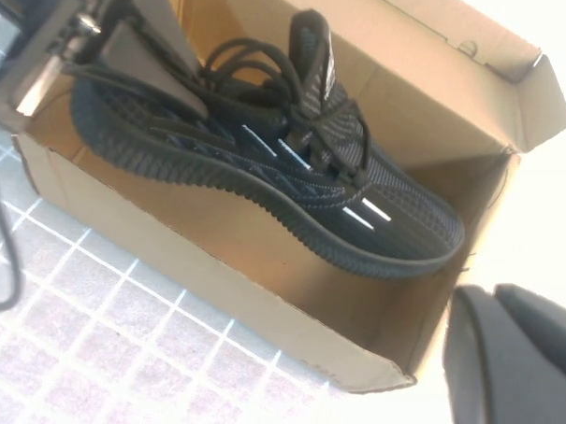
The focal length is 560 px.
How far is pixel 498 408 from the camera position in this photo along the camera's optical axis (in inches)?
2.49

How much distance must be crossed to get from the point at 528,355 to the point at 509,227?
0.528 metres

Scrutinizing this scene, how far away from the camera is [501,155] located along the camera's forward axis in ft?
1.485

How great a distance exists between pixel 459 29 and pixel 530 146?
0.194 meters

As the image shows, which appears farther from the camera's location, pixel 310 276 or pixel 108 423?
pixel 310 276

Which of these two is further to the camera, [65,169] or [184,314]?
[184,314]

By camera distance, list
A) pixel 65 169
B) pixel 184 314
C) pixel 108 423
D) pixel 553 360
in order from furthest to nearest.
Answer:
pixel 184 314, pixel 108 423, pixel 65 169, pixel 553 360

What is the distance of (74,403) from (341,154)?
282 millimetres

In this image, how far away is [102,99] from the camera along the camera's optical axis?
0.942ft

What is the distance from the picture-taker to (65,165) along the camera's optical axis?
0.365 m

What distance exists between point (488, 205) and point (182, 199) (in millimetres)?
255

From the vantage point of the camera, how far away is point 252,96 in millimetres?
316

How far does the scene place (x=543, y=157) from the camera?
0.615 m

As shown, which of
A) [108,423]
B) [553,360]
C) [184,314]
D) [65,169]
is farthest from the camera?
[184,314]

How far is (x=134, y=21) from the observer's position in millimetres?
258

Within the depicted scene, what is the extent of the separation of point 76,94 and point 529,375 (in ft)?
0.902

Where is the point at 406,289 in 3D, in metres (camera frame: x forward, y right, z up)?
(0.491, 0.107, -0.067)

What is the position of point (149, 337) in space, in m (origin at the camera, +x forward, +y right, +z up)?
(0.456, -0.109, -0.103)

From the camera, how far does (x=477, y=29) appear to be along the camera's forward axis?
58.7 cm

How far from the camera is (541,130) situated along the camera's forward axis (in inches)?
18.36

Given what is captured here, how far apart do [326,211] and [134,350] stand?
0.219 meters

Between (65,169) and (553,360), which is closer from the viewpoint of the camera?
(553,360)

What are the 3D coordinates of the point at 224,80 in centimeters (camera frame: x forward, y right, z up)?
(30.8, -3.2, 7.2)
